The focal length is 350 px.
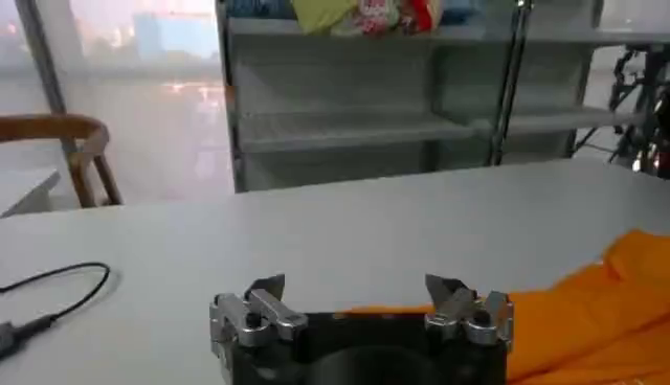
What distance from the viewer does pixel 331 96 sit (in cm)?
150.8

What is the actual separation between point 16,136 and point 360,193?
1390 mm

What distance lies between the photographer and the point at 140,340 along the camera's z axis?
30.7 cm

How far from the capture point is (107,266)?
0.38 meters

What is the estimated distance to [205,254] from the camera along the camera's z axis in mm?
432

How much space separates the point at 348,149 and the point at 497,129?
62.9 centimetres

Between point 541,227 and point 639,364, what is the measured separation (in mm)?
245

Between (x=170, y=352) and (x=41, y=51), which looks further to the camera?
(x=41, y=51)

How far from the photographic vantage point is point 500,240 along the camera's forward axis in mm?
473

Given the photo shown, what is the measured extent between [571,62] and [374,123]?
3.961ft

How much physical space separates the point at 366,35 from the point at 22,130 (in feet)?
4.22

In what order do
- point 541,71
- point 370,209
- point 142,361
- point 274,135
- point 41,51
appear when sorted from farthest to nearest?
point 541,71 > point 41,51 > point 274,135 > point 370,209 > point 142,361

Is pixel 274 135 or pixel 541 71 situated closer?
pixel 274 135

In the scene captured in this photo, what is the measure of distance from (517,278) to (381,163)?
1303 millimetres

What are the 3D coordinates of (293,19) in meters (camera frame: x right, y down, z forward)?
(-0.130, -0.545, 1.056)

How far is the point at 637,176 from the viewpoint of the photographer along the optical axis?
28.54 inches

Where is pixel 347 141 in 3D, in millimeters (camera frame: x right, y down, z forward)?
(38, -193, 1216)

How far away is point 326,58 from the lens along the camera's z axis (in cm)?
143.5

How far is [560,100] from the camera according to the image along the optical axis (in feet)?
6.11

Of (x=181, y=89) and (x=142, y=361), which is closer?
(x=142, y=361)

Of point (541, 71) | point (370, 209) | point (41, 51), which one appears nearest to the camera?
point (370, 209)

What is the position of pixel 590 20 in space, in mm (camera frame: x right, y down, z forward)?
(1267, -877, 1704)

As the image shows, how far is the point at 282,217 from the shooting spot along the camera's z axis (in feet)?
1.74
